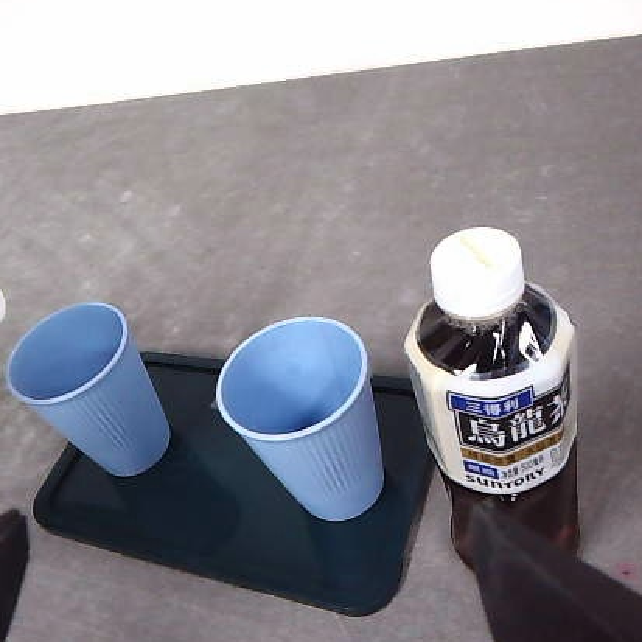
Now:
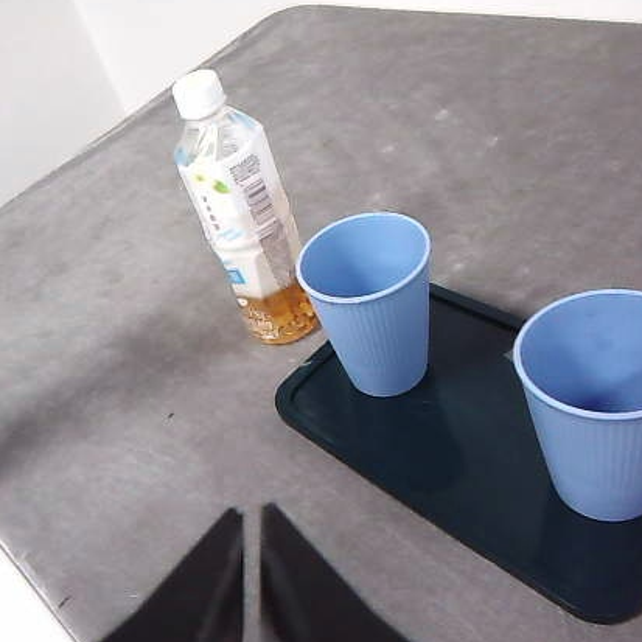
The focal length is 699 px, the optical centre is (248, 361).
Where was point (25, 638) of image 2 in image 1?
out of view
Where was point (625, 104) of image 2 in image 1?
[273, 154]
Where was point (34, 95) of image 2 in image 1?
out of view
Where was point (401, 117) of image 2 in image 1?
[91, 206]
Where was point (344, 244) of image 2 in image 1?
[47, 345]
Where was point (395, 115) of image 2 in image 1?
[85, 205]
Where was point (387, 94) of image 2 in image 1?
[73, 187]
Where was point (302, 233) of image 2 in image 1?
hidden
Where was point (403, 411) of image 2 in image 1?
[159, 481]
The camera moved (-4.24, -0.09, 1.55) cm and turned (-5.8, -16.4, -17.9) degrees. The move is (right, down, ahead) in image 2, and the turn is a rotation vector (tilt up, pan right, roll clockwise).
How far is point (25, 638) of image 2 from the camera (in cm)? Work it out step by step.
Same point in image 1: out of view, so can't triangulate
Estimated depth ≈ 45.5 cm
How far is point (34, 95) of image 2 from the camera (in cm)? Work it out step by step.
Same point in image 1: out of view, so can't triangulate
Estimated depth ≈ 143.6 cm
